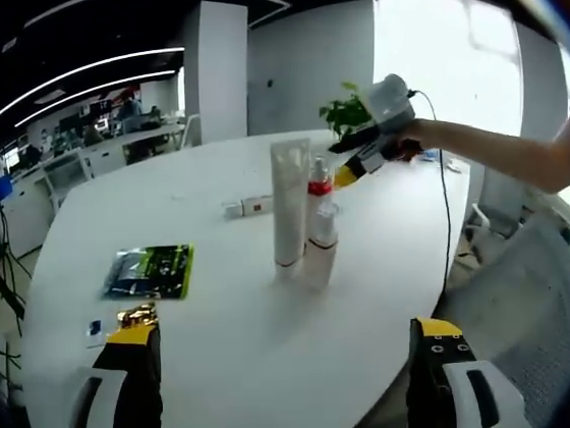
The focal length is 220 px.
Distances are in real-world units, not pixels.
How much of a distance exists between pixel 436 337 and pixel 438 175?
102.0 centimetres

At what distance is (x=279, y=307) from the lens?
25.3cm

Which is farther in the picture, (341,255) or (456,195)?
(456,195)

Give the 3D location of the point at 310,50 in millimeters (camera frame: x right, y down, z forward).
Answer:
(381, -2304, 2378)

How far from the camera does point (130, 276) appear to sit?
269 mm

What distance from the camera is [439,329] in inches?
2.91

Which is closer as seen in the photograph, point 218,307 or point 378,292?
point 218,307

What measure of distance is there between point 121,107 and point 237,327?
15.090 ft

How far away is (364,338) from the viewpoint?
0.688 feet

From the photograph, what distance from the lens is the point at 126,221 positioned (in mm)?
412

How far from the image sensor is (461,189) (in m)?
0.694

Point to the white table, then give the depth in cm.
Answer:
[254,346], 20.3 cm

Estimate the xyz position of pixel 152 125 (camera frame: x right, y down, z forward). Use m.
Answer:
(-1.808, -1.238, 2.376)

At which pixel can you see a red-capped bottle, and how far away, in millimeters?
[320,190], 259 millimeters

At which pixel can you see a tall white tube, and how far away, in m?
(290, 203), 0.232 m

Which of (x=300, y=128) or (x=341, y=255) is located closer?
(x=341, y=255)

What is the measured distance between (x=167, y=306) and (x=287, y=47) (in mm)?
3575

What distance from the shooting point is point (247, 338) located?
0.211m

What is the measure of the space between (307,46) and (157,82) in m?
3.844

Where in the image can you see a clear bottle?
[322, 247]

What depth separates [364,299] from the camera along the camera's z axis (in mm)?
263

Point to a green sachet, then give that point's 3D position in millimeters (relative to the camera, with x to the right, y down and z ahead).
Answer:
(151, 272), at (-211, 90, 283)
